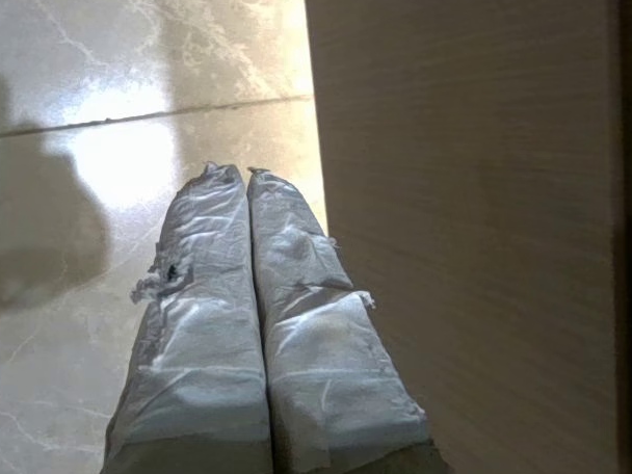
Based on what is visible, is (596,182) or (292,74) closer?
(596,182)

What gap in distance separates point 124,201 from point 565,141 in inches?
18.74

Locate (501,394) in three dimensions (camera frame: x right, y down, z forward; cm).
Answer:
(8.6, 7.5, 34.5)

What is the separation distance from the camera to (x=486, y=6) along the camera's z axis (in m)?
0.303

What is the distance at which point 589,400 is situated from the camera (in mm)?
290

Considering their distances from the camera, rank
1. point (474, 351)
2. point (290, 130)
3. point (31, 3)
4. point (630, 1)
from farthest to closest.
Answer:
point (290, 130) > point (31, 3) > point (474, 351) > point (630, 1)

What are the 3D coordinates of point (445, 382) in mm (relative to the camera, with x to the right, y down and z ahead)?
(68, 80, 391)

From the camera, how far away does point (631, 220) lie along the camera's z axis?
25.6 cm

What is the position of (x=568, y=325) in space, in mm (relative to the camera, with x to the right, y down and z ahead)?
(98, 36, 293)

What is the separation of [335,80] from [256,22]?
265 millimetres

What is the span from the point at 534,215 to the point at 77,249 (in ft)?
1.563

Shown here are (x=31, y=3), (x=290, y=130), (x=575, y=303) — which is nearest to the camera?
(x=575, y=303)

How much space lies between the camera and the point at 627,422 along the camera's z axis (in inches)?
10.84

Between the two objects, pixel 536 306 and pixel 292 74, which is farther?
pixel 292 74

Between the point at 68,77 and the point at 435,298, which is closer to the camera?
the point at 435,298

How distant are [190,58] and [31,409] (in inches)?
15.43

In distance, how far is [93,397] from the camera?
671 millimetres

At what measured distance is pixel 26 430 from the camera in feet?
2.134

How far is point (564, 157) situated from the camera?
0.910ft

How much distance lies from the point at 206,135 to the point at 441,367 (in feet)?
1.250

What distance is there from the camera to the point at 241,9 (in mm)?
676

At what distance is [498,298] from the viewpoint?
33.3cm

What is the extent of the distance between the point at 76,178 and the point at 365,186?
33.1 cm
